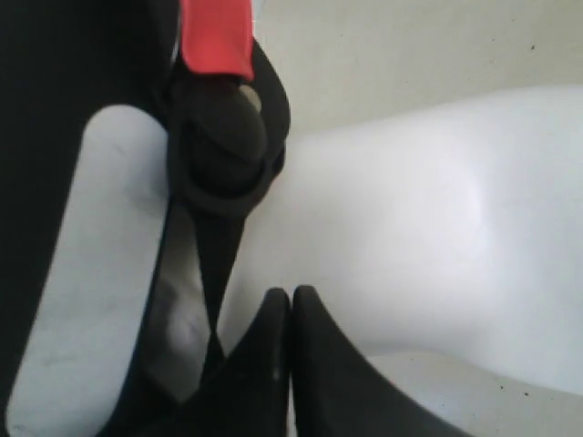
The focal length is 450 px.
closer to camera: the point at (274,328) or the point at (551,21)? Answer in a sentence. The point at (274,328) is in front.
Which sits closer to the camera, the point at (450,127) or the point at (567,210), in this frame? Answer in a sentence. The closer one is the point at (567,210).
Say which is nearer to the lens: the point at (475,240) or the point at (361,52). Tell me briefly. The point at (475,240).
